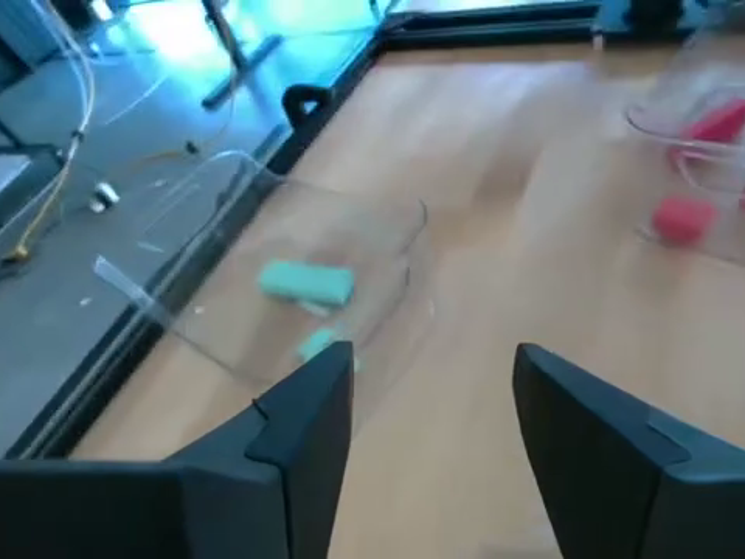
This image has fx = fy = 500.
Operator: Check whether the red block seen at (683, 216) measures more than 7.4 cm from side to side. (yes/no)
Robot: No.
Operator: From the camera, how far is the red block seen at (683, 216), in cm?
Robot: 40.6
